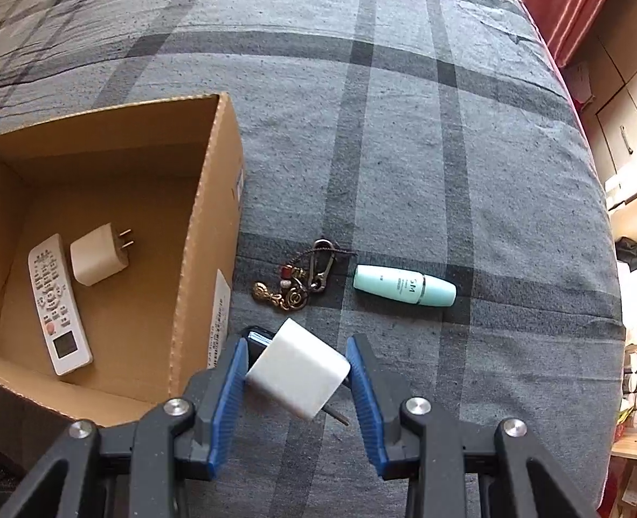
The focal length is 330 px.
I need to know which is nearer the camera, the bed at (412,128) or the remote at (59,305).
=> Looks like the remote.
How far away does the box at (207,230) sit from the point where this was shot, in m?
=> It's roughly 0.182 m from the lens.
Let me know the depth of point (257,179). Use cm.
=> Close to 30.6 cm.
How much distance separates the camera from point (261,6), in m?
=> It's roughly 0.400 m from the lens.
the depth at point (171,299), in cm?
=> Its depth is about 26.5 cm.
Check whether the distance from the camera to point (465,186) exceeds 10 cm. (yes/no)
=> Yes.
